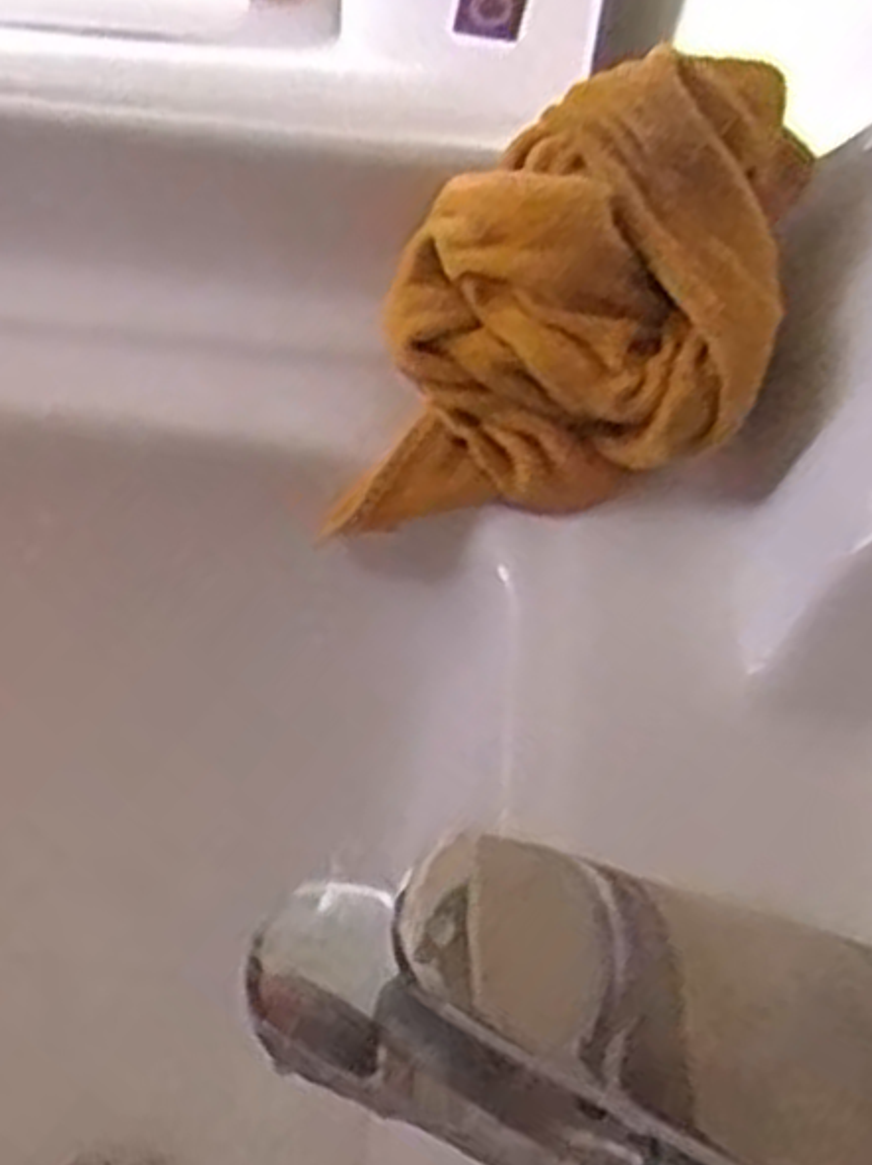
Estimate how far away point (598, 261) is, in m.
0.37
